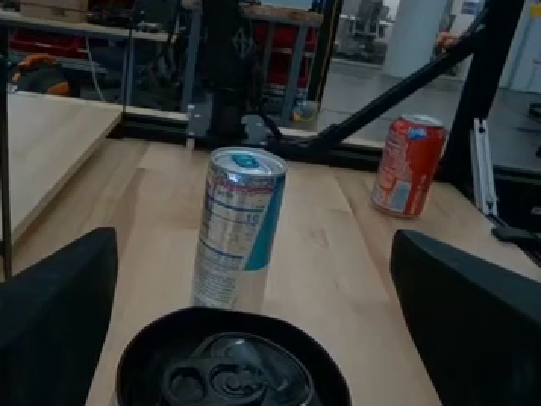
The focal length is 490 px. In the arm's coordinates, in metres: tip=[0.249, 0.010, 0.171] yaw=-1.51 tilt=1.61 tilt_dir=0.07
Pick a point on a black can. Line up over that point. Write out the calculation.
Black can: at (225, 376)
Spot straight below the gripper: (246, 366)
Offset right in the image ≈ -0.005 m
Offset up in the image ≈ -0.003 m
Image right, in the arm's axes = (cos(yaw), sin(yaw)) = (cos(-1.51), sin(-1.51)) = (0.061, -0.998)
Image up, in the arm's axes = (-sin(yaw), cos(yaw)) = (0.998, 0.061)
Move = offset right × image right + offset up × image up = -0.005 × (0.061, -0.998) + (-0.003) × (0.998, 0.061) = (-0.003, 0.005) m
Goal = tip + move = (0.249, 0.010) + (-0.003, 0.005) = (0.246, 0.015) m
Length of the move = √((-0.003)² + 0.005²) = 0.006 m
Lined up already (within 0.02 m)? 0.006 < 0.02, so yes
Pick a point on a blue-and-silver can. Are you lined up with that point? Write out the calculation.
Blue-and-silver can: at (247, 171)
Spot straight below the gripper: (246, 366)
Offset right in the image ≈ 0.010 m
Offset up in the image ≈ 0.193 m
Image right, in the arm's axes = (cos(yaw), sin(yaw)) = (cos(-1.51), sin(-1.51)) = (0.061, -0.998)
Image up, in the arm's axes = (-sin(yaw), cos(yaw)) = (0.998, 0.061)
Move = offset right × image right + offset up × image up = 0.010 × (0.061, -0.998) + 0.193 × (0.998, 0.061) = (0.193, 0.002) m
Goal = tip + move = (0.249, 0.010) + (0.193, 0.002) = (0.442, 0.012) m
Length of the move = √(0.193² + 0.002²) = 0.193 m
Lined up (within 0.02 m)? 0.193 ≥ 0.02, so no
